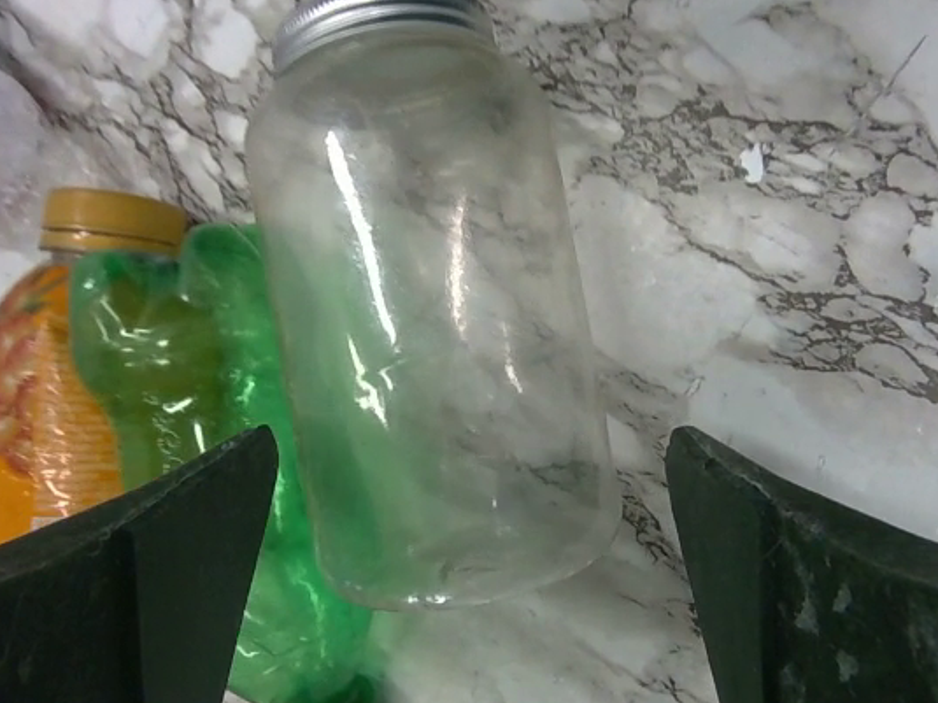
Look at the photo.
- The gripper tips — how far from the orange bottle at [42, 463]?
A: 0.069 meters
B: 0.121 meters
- B
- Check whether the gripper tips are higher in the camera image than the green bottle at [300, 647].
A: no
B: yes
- B
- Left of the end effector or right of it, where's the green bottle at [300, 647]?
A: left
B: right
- A
